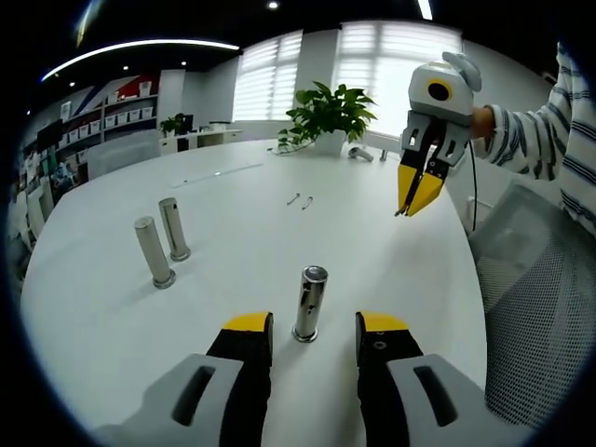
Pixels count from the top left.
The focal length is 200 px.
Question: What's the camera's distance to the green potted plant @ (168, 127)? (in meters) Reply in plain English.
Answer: Approximately 2.172 m.

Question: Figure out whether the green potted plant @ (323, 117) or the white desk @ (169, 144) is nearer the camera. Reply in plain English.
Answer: The green potted plant is closer to the camera.

